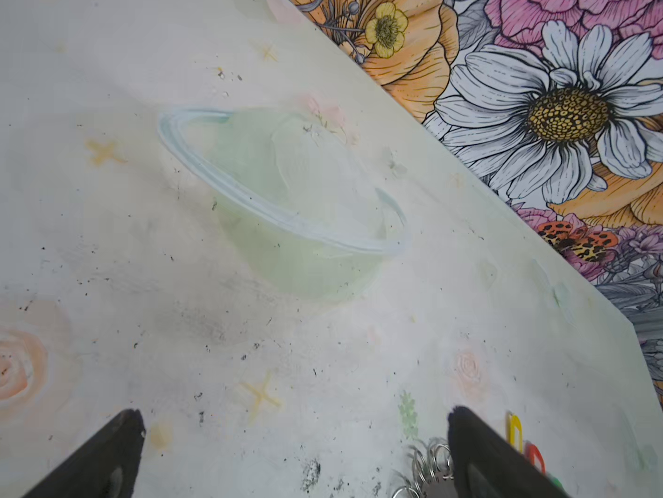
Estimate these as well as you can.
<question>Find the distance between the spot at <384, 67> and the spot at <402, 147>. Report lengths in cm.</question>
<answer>approximately 14.3 cm</answer>
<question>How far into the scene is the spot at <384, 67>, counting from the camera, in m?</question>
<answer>approximately 0.497 m</answer>
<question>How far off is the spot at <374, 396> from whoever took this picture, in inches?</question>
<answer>approximately 10.4 in</answer>
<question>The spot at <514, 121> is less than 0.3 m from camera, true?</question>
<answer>no</answer>
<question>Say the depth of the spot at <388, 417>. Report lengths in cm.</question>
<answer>approximately 26.5 cm</answer>
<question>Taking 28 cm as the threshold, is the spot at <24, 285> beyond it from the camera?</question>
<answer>no</answer>
